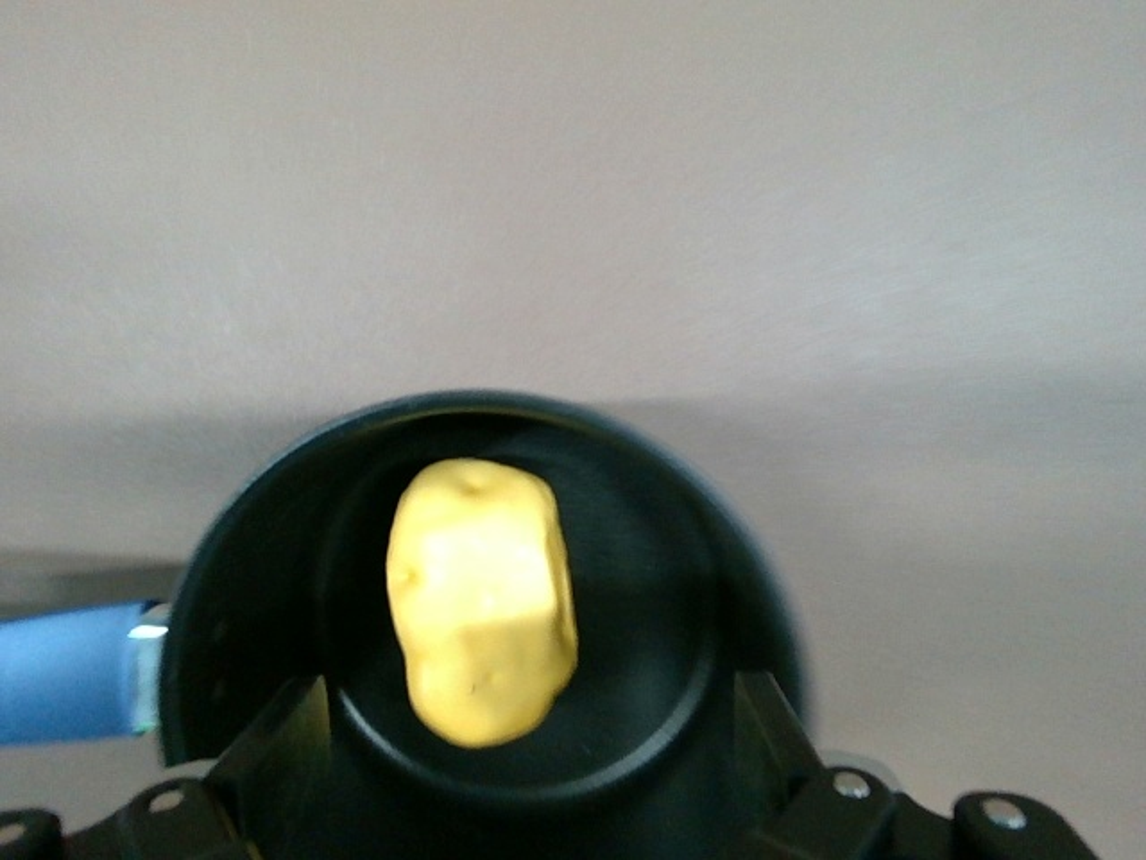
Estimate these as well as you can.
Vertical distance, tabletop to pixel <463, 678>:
6.7 cm
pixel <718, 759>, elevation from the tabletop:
2.3 cm
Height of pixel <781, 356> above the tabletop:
0.0 cm
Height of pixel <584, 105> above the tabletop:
0.0 cm
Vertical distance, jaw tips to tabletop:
9.8 cm
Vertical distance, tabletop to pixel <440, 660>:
6.7 cm
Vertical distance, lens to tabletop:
25.6 cm
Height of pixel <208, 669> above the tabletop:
7.0 cm
